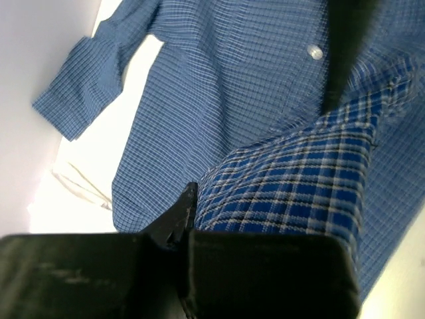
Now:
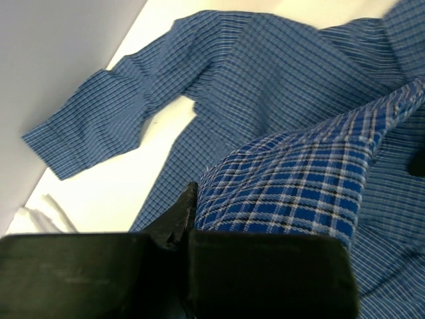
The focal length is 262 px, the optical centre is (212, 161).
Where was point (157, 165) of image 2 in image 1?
[138, 99]
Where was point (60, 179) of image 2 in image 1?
[69, 140]
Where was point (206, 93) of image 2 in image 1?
[163, 19]
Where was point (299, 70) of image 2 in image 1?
out of view
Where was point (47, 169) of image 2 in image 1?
[60, 139]
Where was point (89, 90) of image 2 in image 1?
[78, 55]
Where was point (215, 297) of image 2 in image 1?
on the gripper
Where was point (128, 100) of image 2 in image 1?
[110, 55]
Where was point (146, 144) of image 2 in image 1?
[128, 85]
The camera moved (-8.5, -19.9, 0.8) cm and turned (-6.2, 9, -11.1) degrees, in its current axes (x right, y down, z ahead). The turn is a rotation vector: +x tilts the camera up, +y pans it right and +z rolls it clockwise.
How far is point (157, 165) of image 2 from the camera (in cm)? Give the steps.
Match in image 1: (138, 99)
Lens distortion: small
Without the rotation = (138, 99) rotated by (6.2, -9, 11.1) degrees = (106, 45)
Shift in y = 45 - 165 = -120 px
Pixels from centre = 45 - 161 = -116 px
Depth = (focal length * move down - pixels from centre * move ahead) / shift = (262 * (-19.9) - (-116) * 0.8) / (-120) = (-5213.8 - (-92.8)) / (-120) = -5121 / (-120) = 42.7 cm
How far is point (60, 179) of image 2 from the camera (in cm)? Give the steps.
Match in image 1: (69, 140)
Lens distortion: small
Without the rotation = (69, 140) rotated by (6.2, -9, 11.1) degrees = (17, 72)
Shift in y = 72 - 179 = -107 px
Pixels from centre = 72 - 161 = -89 px
Depth = (focal length * move down - pixels from centre * move ahead) / shift = (262 * (-19.9) - (-89) * 0.8) / (-107) = (-5213.8 - (-71.2)) / (-107) = -5142.6 / (-107) = 48.1 cm
